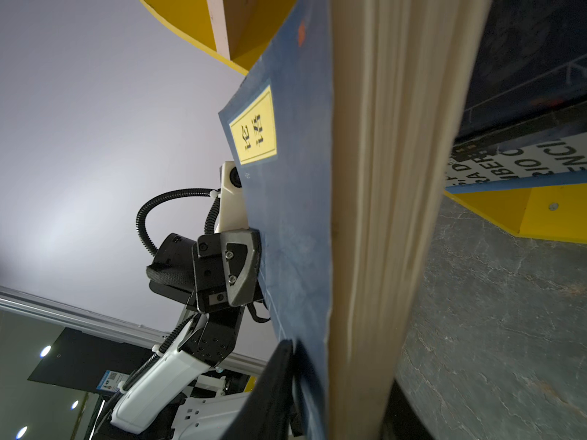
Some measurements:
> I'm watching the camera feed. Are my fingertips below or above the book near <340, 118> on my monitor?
Below.
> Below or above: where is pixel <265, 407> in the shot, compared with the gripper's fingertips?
Below.
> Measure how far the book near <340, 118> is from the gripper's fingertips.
Around 8.1 cm.
